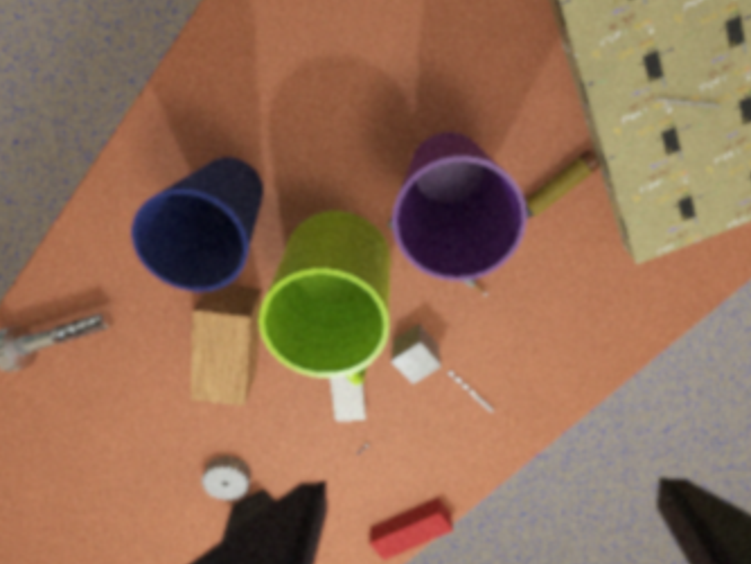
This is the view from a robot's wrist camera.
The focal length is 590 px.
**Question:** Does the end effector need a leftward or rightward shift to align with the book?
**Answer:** Right

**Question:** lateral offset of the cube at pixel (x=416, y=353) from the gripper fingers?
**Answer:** Left by 0.9 in

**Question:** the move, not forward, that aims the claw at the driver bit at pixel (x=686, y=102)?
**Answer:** Right by 7.1 in / up by 2.5 in

